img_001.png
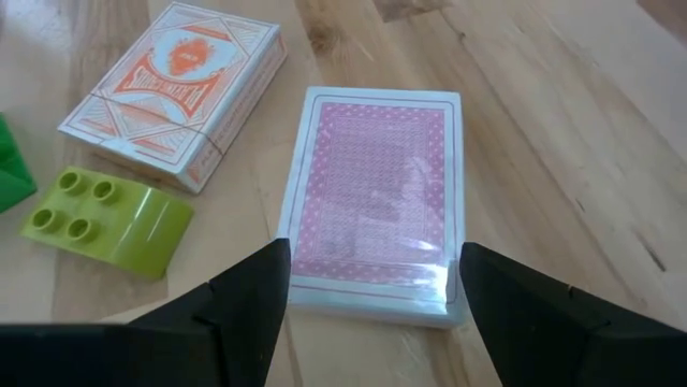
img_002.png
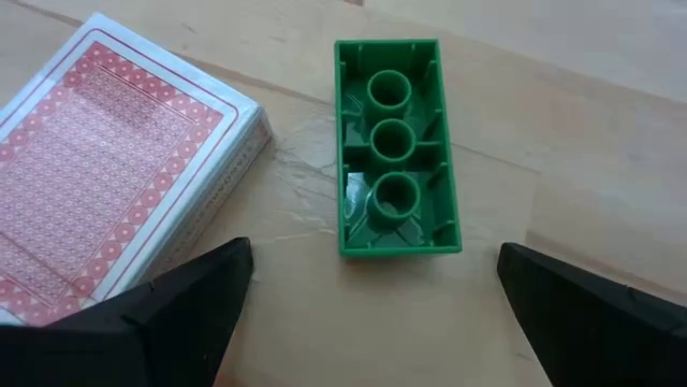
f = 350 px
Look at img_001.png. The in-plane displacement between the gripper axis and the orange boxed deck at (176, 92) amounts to 9 centimeters to the left and 4 centimeters up.
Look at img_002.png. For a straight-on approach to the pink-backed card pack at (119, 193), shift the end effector 7 centimeters to the left and 2 centimeters up.
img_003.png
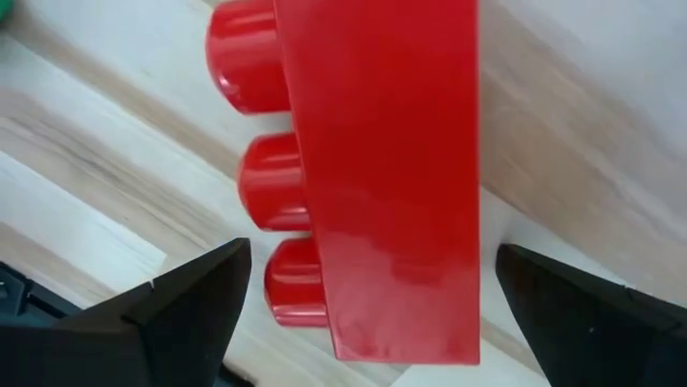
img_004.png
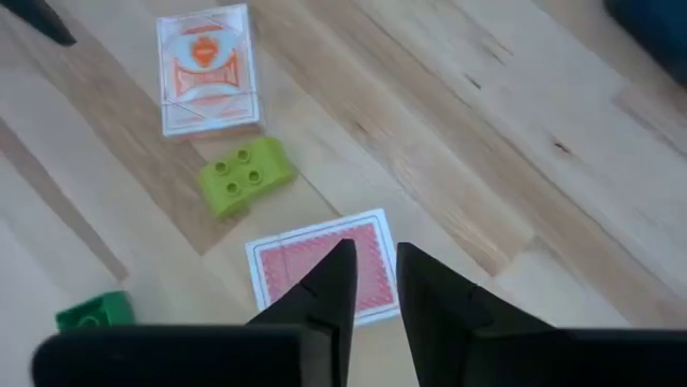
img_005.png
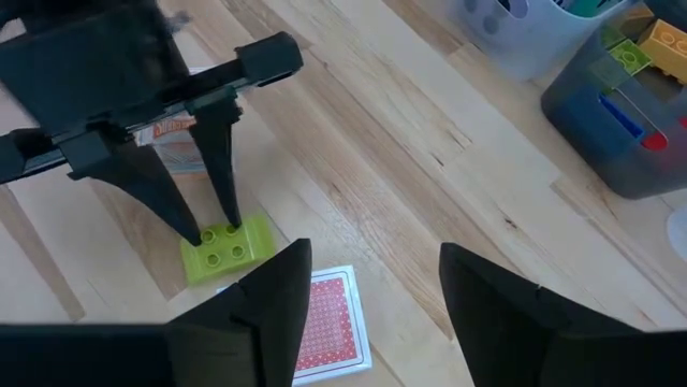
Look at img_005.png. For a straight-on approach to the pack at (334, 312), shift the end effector 2 centimeters to the left and 10 centimeters down.
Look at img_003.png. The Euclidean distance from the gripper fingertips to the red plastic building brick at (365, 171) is 4 centimeters.
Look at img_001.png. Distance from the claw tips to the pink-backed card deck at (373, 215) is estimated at 2 centimeters.
